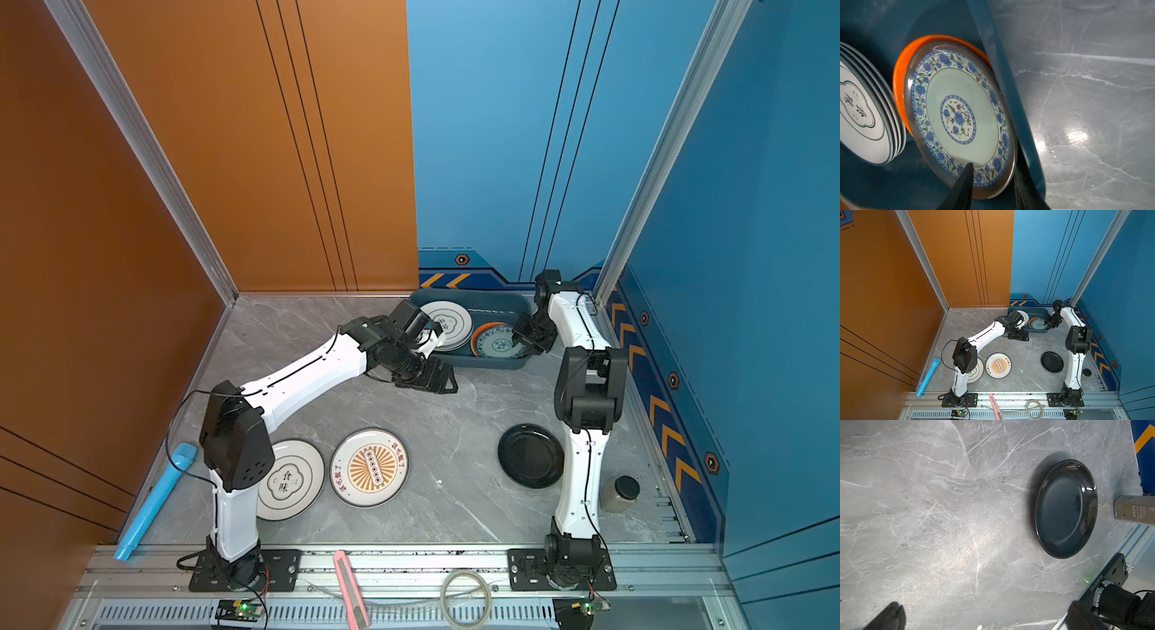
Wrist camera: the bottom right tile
> What distance lies between the black plate seen at x=1066, y=510 and the tips of the gripper?
27.8 cm.
> What's the camera depth reading for the black-pepper jar seen at x=1146, y=511?
35.8 cm.
> Is the tool tip left of the black-pepper jar seen at x=1146, y=511? (Y/N)
Y.
